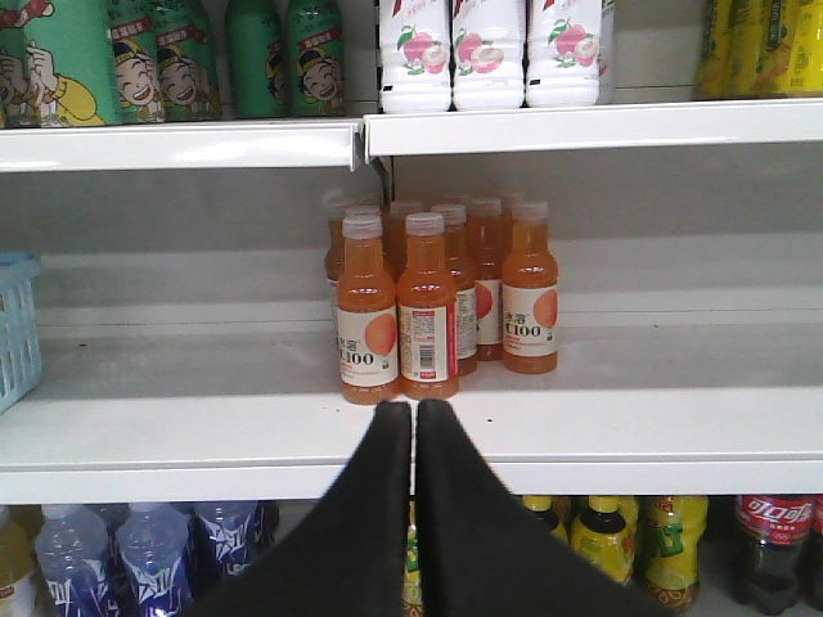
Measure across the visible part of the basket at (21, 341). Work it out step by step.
Real size ≈ 16.0 cm
Endpoints: (21, 252), (21, 397)
Size in the image = 397 - 252 = 145 px
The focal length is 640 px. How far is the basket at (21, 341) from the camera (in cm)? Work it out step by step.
Depth = focal length * real size / size in the image = 640 * 16.0 / 145 = 70.6 cm
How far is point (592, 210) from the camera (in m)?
0.843
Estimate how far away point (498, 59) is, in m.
0.547
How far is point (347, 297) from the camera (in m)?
0.650
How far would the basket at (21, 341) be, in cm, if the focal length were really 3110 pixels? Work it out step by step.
Depth = focal length * real size / size in the image = 3110 * 16.0 / 145 = 343.2 cm
